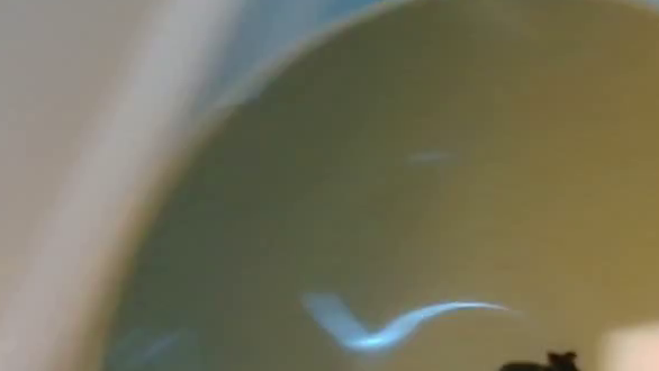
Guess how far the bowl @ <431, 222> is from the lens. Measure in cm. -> 34.2 cm
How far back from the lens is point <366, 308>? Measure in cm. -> 33.7 cm
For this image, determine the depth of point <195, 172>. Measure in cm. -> 26.6 cm
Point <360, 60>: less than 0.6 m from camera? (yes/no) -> yes
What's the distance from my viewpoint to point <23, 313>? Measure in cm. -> 41.2 cm
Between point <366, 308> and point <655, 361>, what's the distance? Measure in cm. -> 9.9 cm
